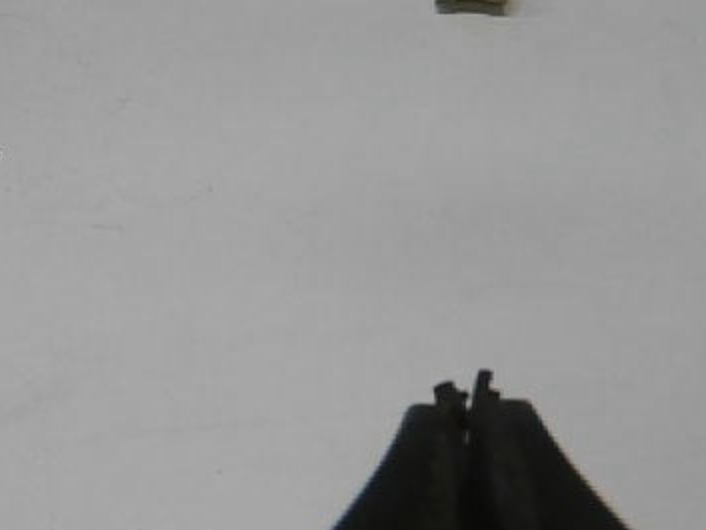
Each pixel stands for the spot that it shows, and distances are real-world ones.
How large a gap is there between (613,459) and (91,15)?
0.298 metres

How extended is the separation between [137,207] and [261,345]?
80mm

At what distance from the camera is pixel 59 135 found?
0.417 m

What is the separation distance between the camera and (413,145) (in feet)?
1.371

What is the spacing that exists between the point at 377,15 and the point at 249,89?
0.074 meters

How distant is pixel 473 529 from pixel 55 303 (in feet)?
0.956

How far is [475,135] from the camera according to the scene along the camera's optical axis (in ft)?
1.382

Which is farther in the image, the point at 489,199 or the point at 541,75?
the point at 541,75

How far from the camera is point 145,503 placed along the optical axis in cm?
33.4

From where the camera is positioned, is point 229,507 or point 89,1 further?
point 89,1

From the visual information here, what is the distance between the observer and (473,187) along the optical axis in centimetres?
40.6

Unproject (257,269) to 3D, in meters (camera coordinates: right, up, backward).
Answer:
(-0.036, -0.001, -0.383)

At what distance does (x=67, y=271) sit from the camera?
38.1cm

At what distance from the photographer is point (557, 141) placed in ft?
1.381

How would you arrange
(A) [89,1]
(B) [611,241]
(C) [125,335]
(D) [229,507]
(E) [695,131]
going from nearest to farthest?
1. (D) [229,507]
2. (C) [125,335]
3. (B) [611,241]
4. (E) [695,131]
5. (A) [89,1]

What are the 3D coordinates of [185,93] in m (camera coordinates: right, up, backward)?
(-0.071, 0.074, -0.431)

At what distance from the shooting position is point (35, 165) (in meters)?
0.408

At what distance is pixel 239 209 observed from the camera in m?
0.399

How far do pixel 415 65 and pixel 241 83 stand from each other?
0.078m

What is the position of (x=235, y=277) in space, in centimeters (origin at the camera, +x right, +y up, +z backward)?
(-4.4, -0.4, -38.1)

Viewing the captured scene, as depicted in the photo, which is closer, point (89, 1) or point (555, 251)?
point (555, 251)

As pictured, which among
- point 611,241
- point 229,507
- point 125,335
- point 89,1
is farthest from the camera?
point 89,1

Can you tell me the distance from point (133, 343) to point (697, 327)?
0.696 ft
